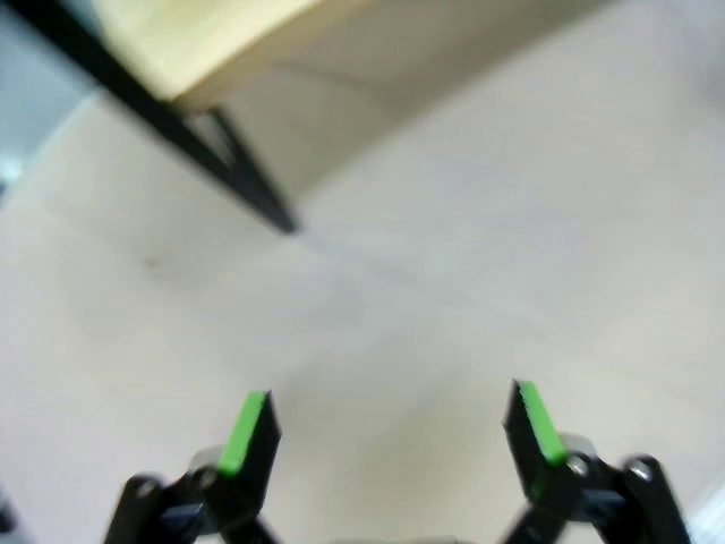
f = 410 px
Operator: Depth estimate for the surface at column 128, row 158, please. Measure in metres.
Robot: That's 0.274 metres.
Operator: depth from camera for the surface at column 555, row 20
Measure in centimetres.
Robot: I'd estimate 25.5 centimetres.
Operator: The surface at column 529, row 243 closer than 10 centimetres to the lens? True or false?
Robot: false
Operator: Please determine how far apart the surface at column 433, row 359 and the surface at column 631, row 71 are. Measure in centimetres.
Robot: 27.3 centimetres
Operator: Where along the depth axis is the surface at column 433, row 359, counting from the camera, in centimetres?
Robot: That's 24.5 centimetres.
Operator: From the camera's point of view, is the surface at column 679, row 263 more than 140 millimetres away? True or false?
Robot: true
